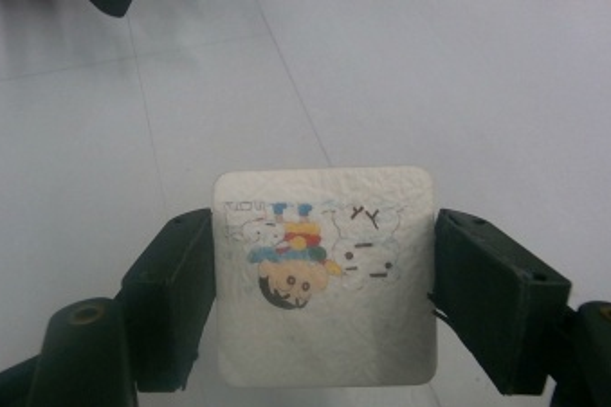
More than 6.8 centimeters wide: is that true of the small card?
Nope.
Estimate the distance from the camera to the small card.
Maybe 8.7 centimeters.
